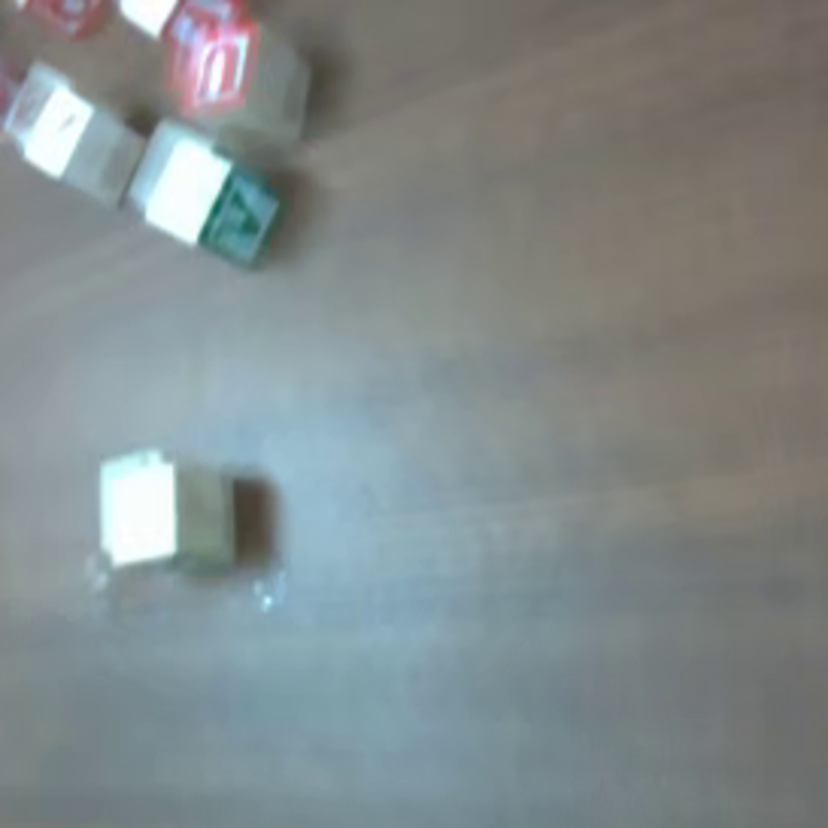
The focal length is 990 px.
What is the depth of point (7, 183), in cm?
44.3
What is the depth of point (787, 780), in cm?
22.7
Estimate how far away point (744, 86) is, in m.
0.26
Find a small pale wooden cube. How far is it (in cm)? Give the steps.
Location: (168, 526)
Edge pixels: (101, 512), (232, 512)
Size in pixels = 232 − 101 = 131 px
Actual size ≈ 4.3 cm
Depth = focal length × actual size ÷ size in pixels = 990 × 4.3 ÷ 131 = 32.5 cm
